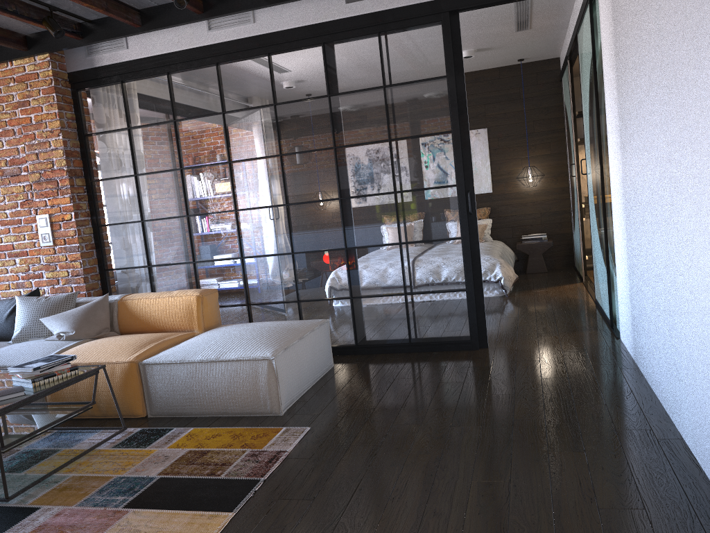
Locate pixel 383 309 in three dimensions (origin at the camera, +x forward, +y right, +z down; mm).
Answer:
(4603, 210, 289)

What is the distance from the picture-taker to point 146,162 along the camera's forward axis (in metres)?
4.97

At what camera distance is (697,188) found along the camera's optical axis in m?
2.10

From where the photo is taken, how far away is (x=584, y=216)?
7609mm

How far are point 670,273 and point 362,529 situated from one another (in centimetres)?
165

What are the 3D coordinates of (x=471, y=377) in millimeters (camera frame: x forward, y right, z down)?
(3806, 723, 660)

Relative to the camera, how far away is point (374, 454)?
2.80m

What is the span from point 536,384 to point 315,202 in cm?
209

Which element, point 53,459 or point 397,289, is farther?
point 397,289

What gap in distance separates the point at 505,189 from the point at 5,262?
5985 millimetres

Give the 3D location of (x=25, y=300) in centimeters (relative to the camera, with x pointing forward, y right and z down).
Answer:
(460, -247, 23)

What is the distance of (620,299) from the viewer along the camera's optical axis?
13.7ft

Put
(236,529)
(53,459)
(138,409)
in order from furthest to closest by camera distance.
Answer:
(138,409) → (53,459) → (236,529)

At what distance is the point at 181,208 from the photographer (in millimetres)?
4939

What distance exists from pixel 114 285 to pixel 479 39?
14.6ft

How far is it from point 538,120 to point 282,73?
4.63 metres

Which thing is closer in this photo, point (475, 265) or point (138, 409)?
point (138, 409)

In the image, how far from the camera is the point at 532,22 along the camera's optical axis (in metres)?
6.10

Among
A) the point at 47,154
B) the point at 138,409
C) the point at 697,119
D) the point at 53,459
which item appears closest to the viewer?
the point at 697,119

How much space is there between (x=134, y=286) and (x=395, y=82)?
2.70 m

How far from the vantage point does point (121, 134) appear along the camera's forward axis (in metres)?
4.99

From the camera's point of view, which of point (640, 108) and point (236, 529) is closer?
point (236, 529)

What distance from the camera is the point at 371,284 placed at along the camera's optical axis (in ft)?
15.1
